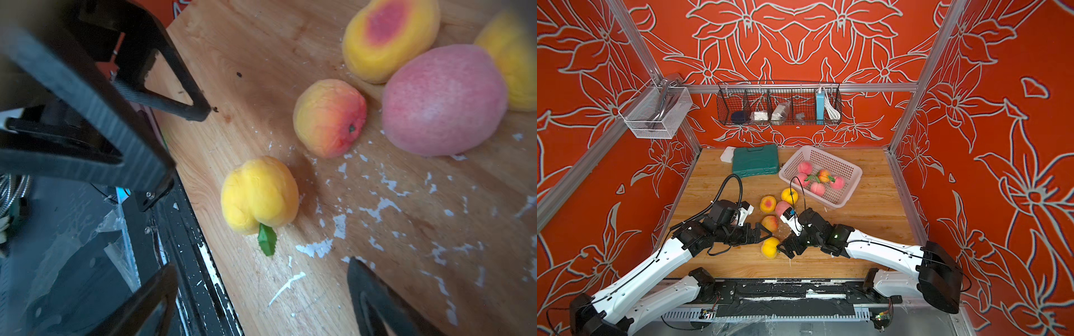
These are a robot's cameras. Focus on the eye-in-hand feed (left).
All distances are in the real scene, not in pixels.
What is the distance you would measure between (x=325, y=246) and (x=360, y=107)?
0.133 m

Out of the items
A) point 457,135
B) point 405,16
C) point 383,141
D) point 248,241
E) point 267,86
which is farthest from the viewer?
point 267,86

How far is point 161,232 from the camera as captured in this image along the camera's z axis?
0.940ft

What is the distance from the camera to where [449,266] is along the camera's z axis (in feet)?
0.516

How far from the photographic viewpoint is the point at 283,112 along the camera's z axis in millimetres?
262

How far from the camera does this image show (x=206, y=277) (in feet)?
0.784

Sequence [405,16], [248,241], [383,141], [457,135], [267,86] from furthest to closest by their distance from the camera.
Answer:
[267,86], [248,241], [383,141], [405,16], [457,135]

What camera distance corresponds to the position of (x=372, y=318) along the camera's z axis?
0.264ft

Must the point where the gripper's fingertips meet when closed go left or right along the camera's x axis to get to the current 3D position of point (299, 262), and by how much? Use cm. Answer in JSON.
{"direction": "right", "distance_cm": 3.8}

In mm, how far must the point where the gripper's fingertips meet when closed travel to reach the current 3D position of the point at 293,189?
94

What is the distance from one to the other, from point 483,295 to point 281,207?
16.7 cm

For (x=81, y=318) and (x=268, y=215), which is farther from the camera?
(x=81, y=318)

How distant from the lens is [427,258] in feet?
0.537

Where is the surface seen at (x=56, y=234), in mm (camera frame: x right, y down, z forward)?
(-416, 133, 378)

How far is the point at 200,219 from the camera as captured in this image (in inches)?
10.39

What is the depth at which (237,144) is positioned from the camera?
0.277 m

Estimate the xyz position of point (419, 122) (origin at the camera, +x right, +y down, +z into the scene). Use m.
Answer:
(0.119, -0.029, 0.143)

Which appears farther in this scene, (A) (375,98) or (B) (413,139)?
(A) (375,98)

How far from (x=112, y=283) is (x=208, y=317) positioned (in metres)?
0.179

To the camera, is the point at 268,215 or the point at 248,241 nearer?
the point at 268,215

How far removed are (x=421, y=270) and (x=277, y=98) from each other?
0.238 metres

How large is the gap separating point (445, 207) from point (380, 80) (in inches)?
5.02

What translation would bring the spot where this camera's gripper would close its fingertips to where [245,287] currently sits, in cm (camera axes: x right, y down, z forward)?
(-2.0, 8.1, 12.0)

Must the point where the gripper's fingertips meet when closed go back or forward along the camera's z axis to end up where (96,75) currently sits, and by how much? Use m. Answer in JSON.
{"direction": "back", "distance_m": 0.027}

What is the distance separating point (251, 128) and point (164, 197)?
0.175 m

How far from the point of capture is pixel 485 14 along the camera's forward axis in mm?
202

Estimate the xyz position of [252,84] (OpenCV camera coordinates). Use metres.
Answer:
(-0.016, -0.118, 0.299)
